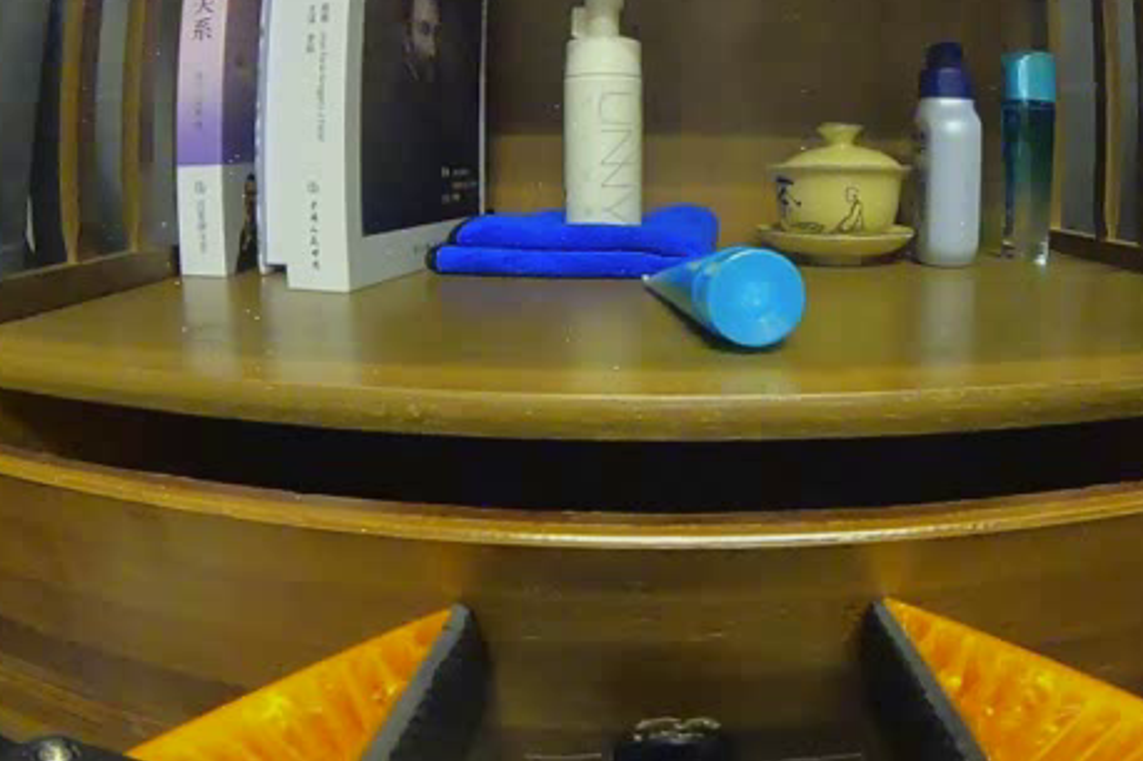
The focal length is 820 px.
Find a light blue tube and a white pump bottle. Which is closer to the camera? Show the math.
Light blue tube: at (734, 288), depth ≈ 24.9 cm
White pump bottle: at (602, 58), depth ≈ 42.5 cm
Comparison: 24.9 < 42.5
Closer to the camera: light blue tube
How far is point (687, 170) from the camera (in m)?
0.55
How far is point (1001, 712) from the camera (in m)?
0.10
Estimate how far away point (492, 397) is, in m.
0.20
